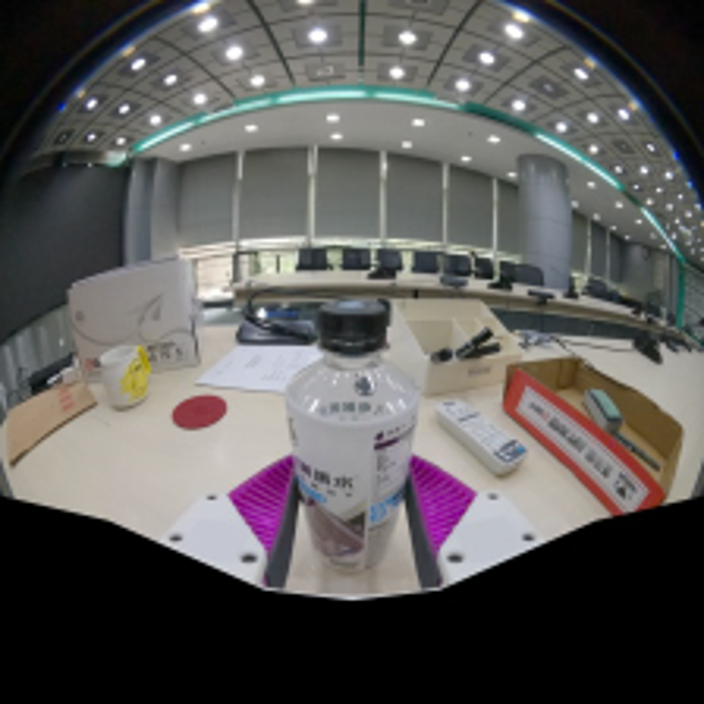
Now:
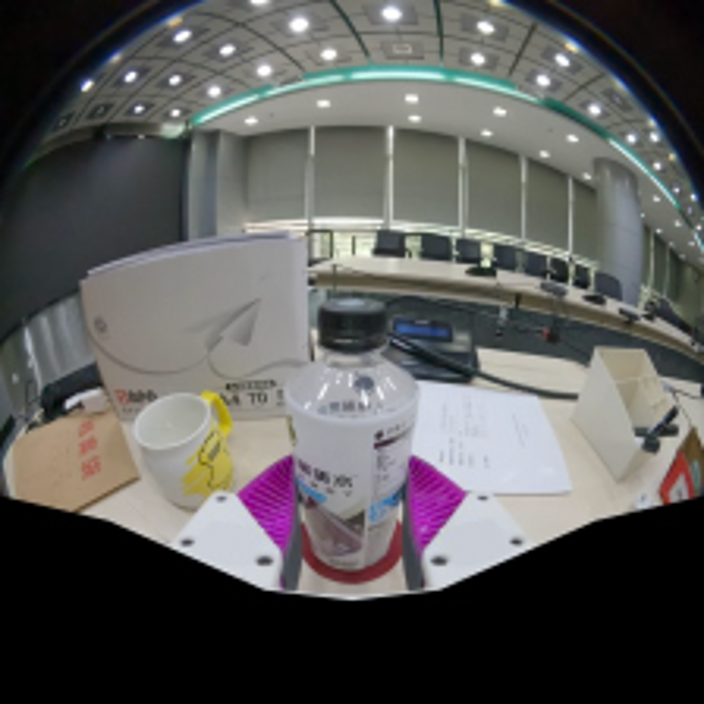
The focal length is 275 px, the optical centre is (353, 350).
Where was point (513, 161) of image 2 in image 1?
[435, 169]
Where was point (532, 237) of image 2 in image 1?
[455, 240]
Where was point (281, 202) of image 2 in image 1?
[211, 226]
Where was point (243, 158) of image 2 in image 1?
[177, 184]
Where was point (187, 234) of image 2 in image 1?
[125, 259]
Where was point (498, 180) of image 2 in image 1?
[418, 189]
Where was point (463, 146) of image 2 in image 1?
[385, 159]
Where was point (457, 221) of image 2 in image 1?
[378, 233]
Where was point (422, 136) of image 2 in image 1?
[345, 153]
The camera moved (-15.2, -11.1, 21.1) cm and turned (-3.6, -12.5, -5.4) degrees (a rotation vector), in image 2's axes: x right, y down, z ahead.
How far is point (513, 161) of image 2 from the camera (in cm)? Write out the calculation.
Match in image 1: (435, 169)
Lens distortion: too large to triangulate
Depth ≈ 366.5 cm
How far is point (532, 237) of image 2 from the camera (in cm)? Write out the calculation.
Match in image 1: (455, 240)
Lens distortion: too large to triangulate
Depth ≈ 426.6 cm
